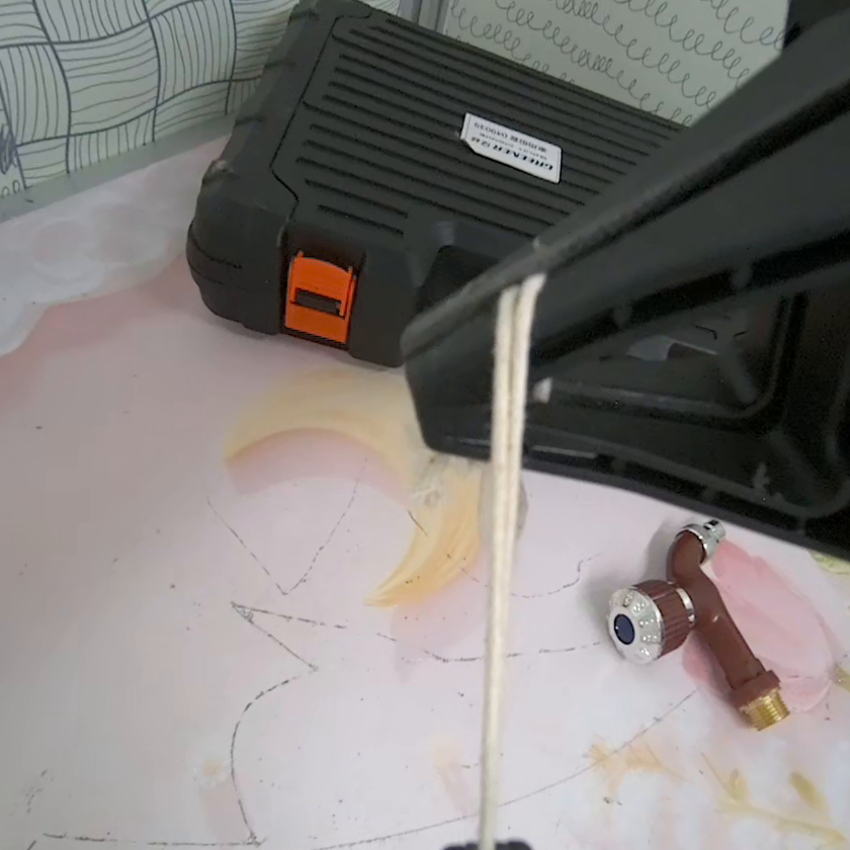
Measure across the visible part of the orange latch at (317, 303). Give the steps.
Real span ≈ 4.4 cm
Edges: (313, 336), (324, 261)
Span in pixels = √((324 - 313)² + (336 - 261)²) = 76 px
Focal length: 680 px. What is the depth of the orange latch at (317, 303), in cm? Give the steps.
Depth = focal length · real span / span in pixels = 680 · 4.4 / 76 = 39.4 cm
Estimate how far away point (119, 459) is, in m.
0.353
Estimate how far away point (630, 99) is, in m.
0.607
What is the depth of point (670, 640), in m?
0.354
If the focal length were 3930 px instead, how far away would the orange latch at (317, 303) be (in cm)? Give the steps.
Depth = focal length · real span / span in pixels = 3930 · 4.4 / 76 = 227.5 cm
